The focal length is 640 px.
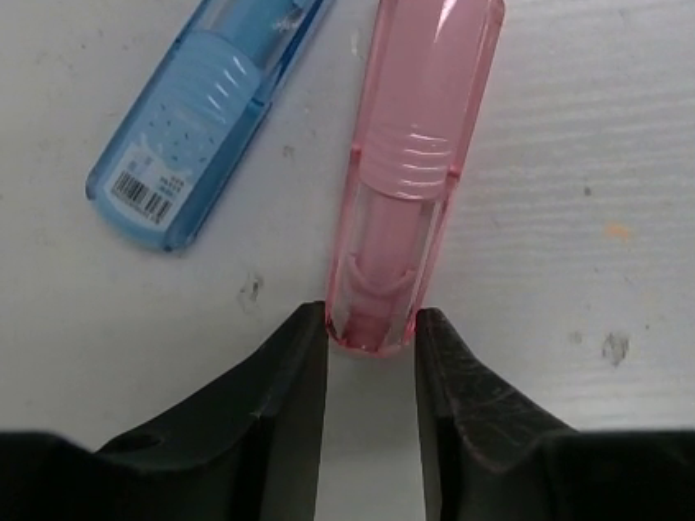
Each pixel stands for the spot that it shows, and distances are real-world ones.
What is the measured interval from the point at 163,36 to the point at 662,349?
14.1 centimetres

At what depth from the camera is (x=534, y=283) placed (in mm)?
152

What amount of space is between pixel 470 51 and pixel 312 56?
0.124 ft

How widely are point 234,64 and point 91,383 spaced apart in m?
0.09

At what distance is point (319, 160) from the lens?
0.15 m

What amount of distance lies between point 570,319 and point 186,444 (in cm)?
10.6

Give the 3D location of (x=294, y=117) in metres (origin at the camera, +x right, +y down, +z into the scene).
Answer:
(-0.012, -0.034, 0.152)

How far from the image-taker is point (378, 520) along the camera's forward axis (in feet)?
0.55

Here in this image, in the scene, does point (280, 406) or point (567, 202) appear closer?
point (280, 406)

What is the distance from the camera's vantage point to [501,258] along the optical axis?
152 mm

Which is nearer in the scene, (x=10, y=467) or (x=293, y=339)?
(x=10, y=467)

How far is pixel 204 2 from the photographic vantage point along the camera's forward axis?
0.14 metres

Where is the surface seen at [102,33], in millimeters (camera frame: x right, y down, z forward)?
(-57, -53, 154)

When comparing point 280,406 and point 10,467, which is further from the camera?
point 280,406

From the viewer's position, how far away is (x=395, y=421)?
16.2cm

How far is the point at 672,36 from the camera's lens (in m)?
0.14

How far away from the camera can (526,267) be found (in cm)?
15.1
